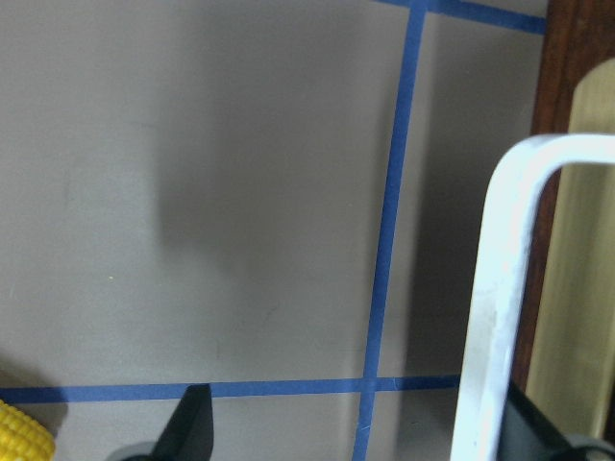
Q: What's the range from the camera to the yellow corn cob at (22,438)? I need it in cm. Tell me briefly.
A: It's 22.6 cm away.
